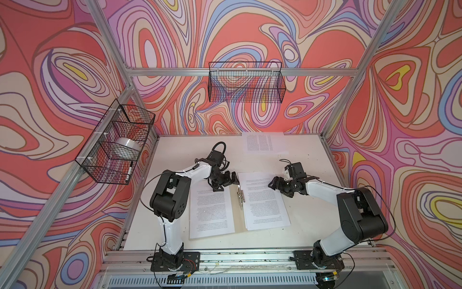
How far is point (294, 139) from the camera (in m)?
1.247
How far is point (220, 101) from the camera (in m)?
1.088
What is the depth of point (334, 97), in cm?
107.3
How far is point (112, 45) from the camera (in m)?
0.796
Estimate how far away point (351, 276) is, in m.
0.686
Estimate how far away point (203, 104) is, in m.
1.101
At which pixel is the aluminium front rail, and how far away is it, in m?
(374, 259), 0.775 m
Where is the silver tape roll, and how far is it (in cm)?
(125, 148), 71.1 cm
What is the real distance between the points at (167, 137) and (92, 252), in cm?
76.5
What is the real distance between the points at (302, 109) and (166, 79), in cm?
84.4
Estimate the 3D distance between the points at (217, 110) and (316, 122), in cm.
68.7
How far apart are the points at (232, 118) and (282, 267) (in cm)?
86.6
